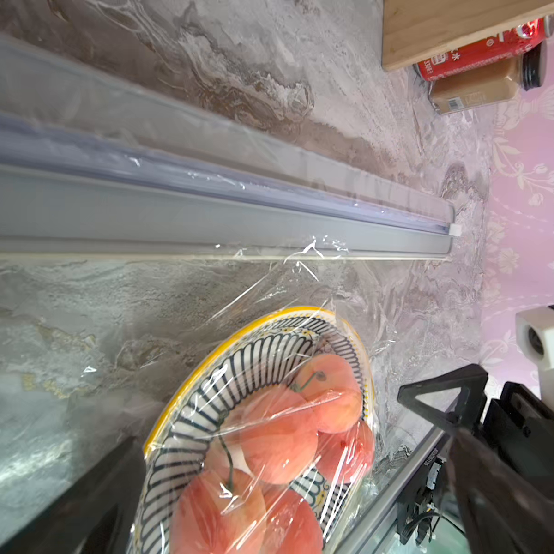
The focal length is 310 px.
* **lateral correction for the red cola can at (512, 43):** right
* **gripper advance needed to reach the red cola can at (512, 43):** 0.273 metres
